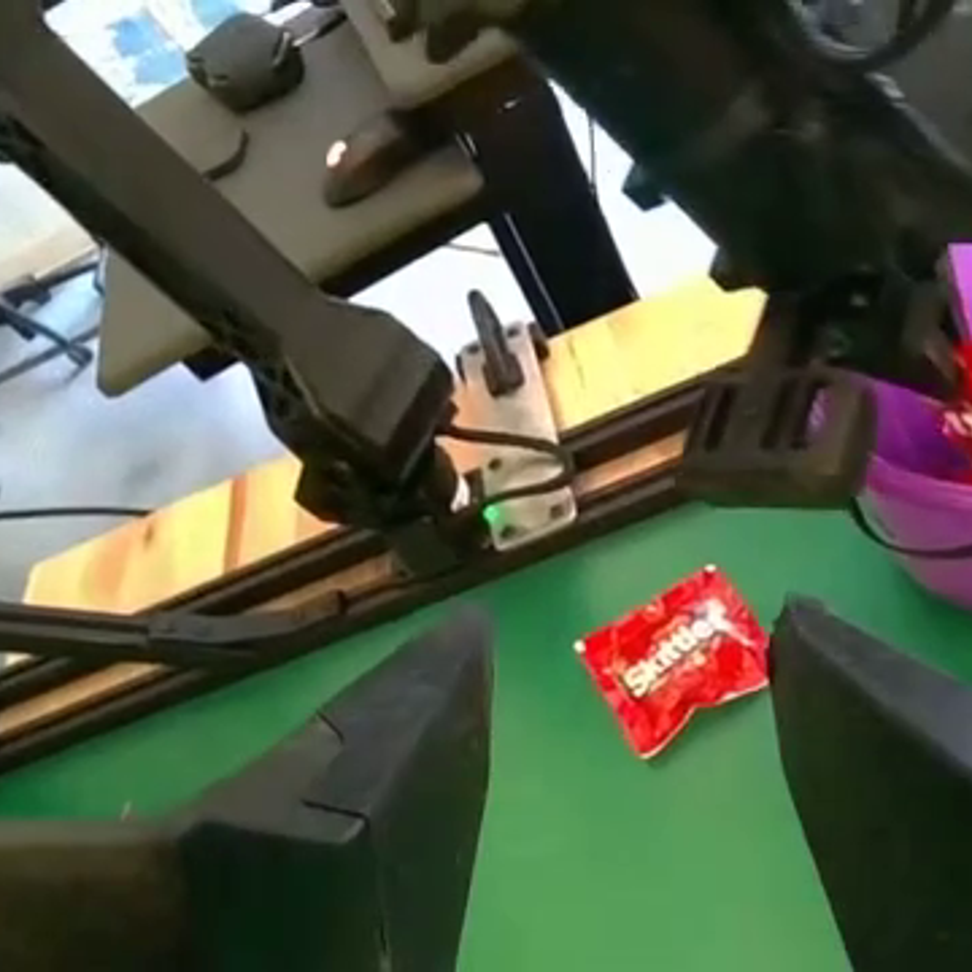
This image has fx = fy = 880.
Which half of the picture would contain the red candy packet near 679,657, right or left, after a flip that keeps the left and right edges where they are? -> right
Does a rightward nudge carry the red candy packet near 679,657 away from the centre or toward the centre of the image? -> away from the centre
